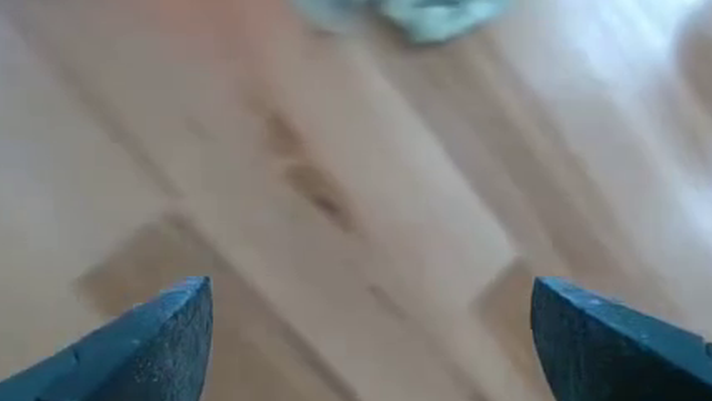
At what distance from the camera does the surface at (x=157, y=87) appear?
17.8 cm.
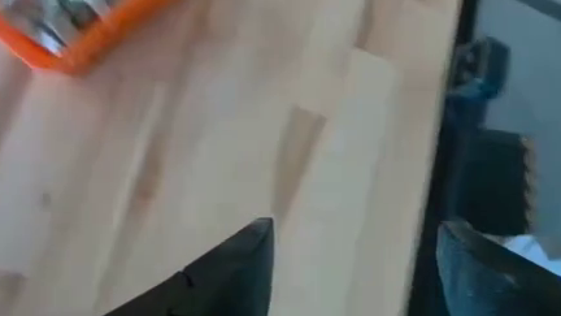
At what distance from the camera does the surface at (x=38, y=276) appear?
29.1 cm.
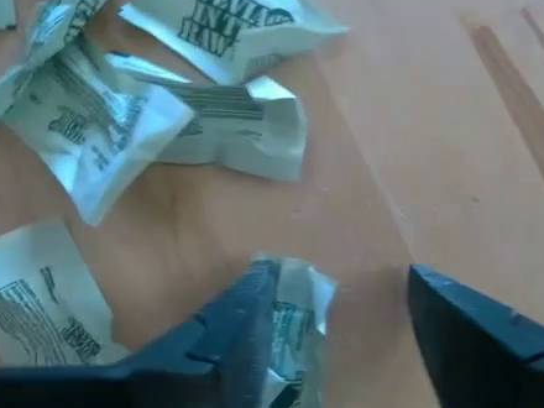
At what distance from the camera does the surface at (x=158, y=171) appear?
10.1 cm.
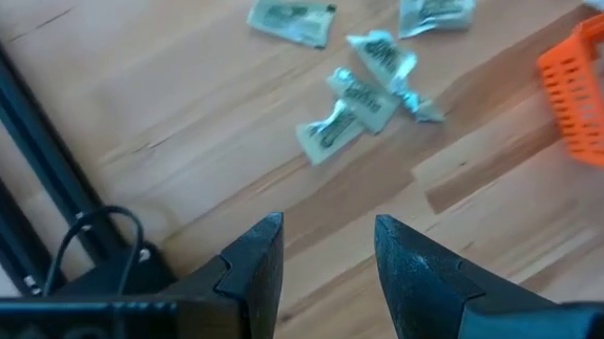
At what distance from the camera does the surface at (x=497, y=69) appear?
27.6 cm.
